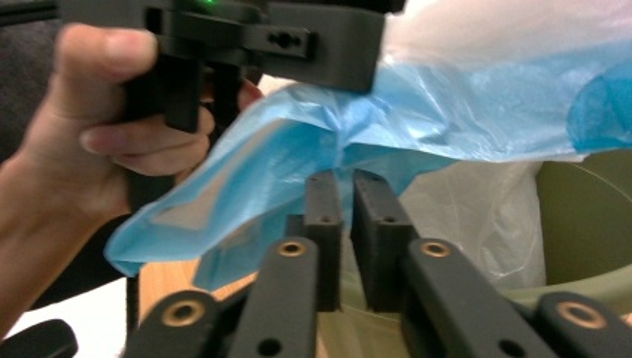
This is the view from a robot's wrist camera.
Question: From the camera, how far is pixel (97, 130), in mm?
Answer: Approximately 132 millimetres

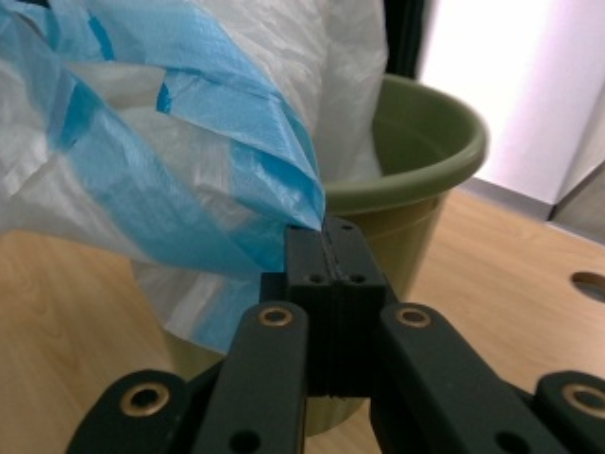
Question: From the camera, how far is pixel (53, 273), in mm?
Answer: Approximately 399 millimetres

